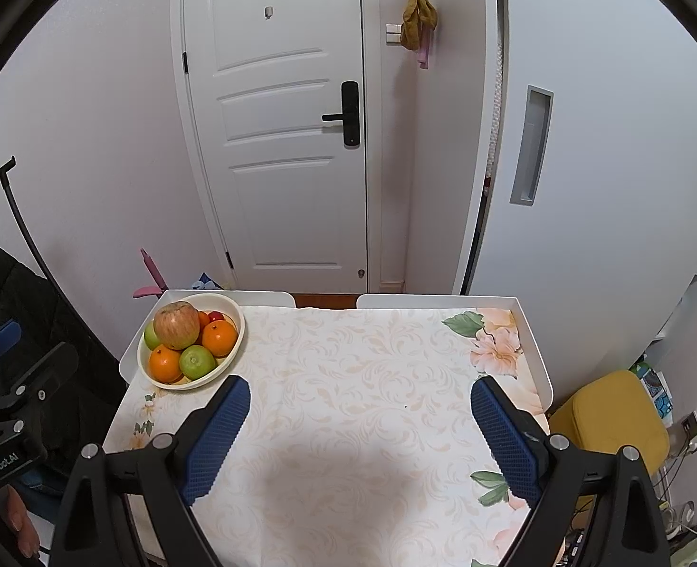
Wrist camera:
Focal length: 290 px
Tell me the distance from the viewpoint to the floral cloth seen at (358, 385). 36.6 centimetres
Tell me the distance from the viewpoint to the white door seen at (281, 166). 116.7 centimetres
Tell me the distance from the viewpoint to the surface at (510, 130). 33.1 centimetres
